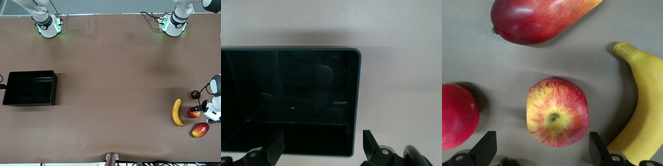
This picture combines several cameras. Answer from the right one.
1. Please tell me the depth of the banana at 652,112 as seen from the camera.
17.6 centimetres.
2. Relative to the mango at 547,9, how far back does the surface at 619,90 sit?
7.1 centimetres.
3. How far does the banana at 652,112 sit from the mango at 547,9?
15.8 centimetres.
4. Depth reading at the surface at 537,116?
14.8 centimetres.
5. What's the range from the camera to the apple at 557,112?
15.3 centimetres.
